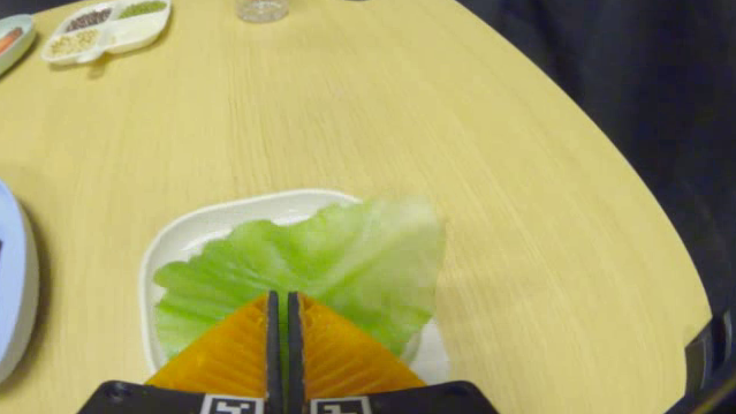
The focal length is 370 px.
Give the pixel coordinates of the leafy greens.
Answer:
(334, 264)

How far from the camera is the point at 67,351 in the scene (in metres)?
0.146

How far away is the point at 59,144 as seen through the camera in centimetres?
23.1

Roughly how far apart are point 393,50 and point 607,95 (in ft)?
1.761

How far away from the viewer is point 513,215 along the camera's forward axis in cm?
25.2

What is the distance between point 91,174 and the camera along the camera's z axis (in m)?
0.222

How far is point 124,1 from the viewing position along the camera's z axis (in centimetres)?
35.7

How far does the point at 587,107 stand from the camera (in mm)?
668

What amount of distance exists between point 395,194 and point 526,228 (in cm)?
9.9

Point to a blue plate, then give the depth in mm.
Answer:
[6,257], 152 mm

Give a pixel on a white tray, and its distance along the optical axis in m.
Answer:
(180, 248), 0.199 m

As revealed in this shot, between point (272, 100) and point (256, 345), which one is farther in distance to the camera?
point (272, 100)

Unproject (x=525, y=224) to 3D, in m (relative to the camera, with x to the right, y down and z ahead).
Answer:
(0.112, 0.019, 0.248)

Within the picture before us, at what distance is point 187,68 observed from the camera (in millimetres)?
307

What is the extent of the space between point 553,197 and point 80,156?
37.6 centimetres

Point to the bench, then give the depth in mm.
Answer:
[358, 96], 307 mm

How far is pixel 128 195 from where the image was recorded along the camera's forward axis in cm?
21.9

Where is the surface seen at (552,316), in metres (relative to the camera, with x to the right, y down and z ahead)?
(0.119, 0.085, 0.206)

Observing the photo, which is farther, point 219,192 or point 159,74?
point 159,74

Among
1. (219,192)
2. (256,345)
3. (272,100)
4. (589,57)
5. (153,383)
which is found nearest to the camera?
(153,383)

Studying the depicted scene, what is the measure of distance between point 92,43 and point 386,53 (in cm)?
34.2
